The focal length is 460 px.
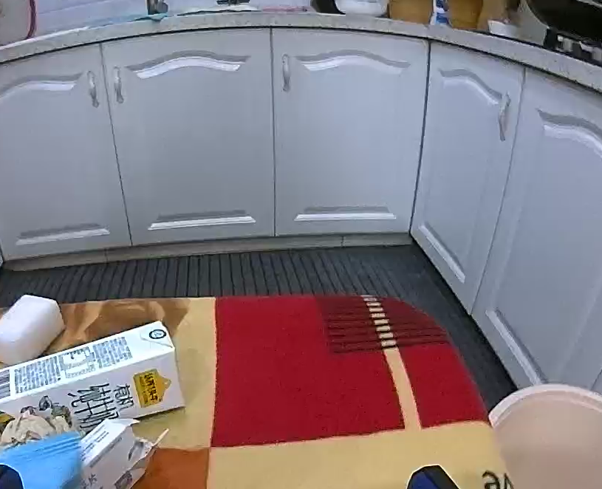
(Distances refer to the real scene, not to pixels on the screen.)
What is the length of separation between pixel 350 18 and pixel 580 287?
0.866 metres

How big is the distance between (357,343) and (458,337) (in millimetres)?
892

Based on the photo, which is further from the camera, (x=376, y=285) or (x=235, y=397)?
(x=376, y=285)

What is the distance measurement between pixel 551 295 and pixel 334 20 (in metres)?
0.855

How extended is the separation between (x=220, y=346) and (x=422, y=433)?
0.427 feet

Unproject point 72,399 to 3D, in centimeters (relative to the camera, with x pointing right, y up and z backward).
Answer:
(-10.5, -7.0, -18.2)

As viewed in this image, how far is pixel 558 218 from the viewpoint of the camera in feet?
2.766

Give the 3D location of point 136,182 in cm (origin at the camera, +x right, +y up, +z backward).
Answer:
(-46.1, 18.9, -124.4)

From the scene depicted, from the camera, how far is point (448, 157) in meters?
1.305

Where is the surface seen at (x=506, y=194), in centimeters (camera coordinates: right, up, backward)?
(50.1, 14.0, -102.9)

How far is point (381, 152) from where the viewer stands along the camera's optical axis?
1346 mm

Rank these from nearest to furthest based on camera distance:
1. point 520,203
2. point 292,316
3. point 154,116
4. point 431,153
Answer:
point 292,316 → point 520,203 → point 154,116 → point 431,153

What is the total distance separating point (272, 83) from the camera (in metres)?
1.195

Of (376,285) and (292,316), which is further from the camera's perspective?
(376,285)

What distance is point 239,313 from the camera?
0.299 meters

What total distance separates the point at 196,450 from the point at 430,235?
1.326m

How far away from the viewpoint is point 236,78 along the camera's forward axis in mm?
1168

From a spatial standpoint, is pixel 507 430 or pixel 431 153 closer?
pixel 507 430

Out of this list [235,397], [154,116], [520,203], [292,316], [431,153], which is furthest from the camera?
[431,153]

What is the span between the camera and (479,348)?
1040mm

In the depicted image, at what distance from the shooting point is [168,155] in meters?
1.228

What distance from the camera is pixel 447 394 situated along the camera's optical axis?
237 mm

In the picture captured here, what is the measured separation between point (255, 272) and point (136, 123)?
1.783ft
